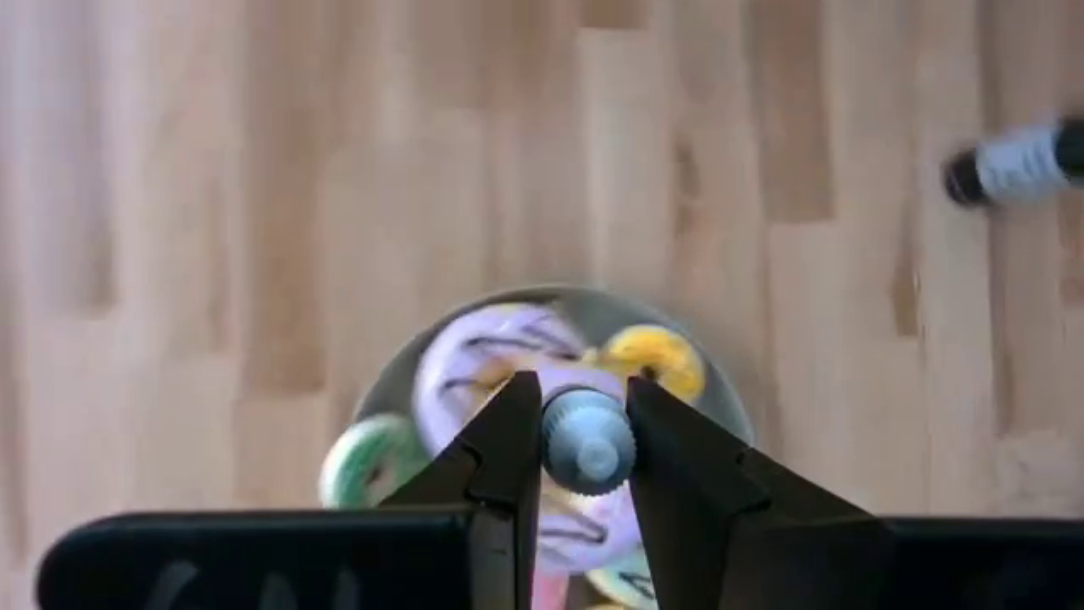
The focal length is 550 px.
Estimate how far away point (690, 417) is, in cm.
8.7
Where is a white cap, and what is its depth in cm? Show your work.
Position in the image: (588, 443)
Endpoints: (588, 390), (588, 493)
Size in the image = 493 - 390 = 103 px
Physical size: about 1.7 cm
Depth = focal length * physical size / size in the image = 550 * 1.7 / 103 = 9.1 cm
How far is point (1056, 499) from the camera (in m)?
0.299
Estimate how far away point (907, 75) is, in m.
0.293
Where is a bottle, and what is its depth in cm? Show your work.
Position in the image: (1022, 166)
Endpoints: (1008, 132), (1029, 204)
Size in the image = sqrt((1029 - 1008)^2 + (204 - 132)^2) = 75 px
Physical size: about 3.6 cm
Depth = focal length * physical size / size in the image = 550 * 3.6 / 75 = 26.4 cm
